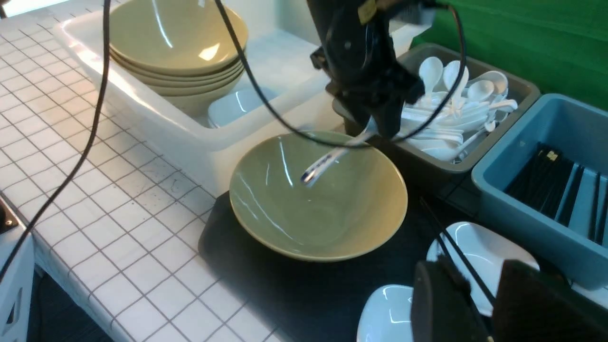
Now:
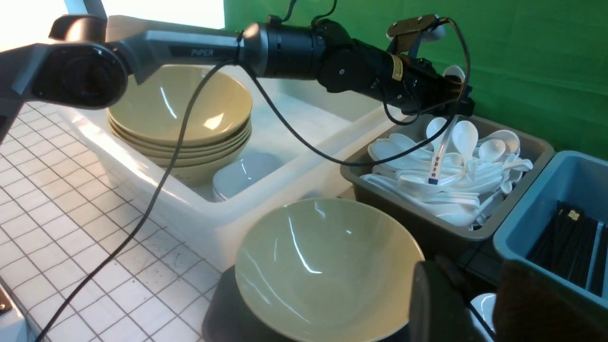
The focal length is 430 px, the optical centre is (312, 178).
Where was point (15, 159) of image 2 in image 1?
[11, 85]
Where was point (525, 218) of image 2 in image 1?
[504, 155]
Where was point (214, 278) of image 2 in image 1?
[209, 203]
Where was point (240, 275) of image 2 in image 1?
[233, 195]
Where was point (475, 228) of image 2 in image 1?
[456, 162]
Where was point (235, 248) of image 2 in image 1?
[229, 173]
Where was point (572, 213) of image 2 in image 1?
[550, 153]
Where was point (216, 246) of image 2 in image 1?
[212, 172]
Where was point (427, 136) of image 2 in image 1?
[419, 74]
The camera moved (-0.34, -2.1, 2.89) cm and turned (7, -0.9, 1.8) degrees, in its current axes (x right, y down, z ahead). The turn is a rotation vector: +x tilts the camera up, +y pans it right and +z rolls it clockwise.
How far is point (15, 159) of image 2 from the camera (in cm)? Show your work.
Match in image 1: (11, 85)
Lens distortion: small
Without the rotation = (11, 85) rotated by (-7, 0.9, -1.8) degrees = (24, 149)
Shift in y = 149 - 159 = -10 px
Pixels from centre = 149 - 178 = -29 px
Depth = (focal length × move down - pixels from centre × move ahead) / shift = (430 × (-2.1) - (-29) × 2.89) / (-10) = (-903 - (-83.81)) / (-10) = -819.19 / (-10) = 81.9 cm
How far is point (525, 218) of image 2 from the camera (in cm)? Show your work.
Match in image 1: (504, 155)
Lens distortion: small
Without the rotation = (504, 155) rotated by (-7, 0.9, -1.8) degrees = (512, 201)
Shift in y = 201 - 218 = -17 px
Pixels from centre = 201 - 178 = 23 px
Depth = (focal length × move down - pixels from centre × move ahead) / shift = (430 × (-2.1) - 23 × 2.89) / (-17) = (-903 - 66.47) / (-17) = -969.47 / (-17) = 57.0 cm
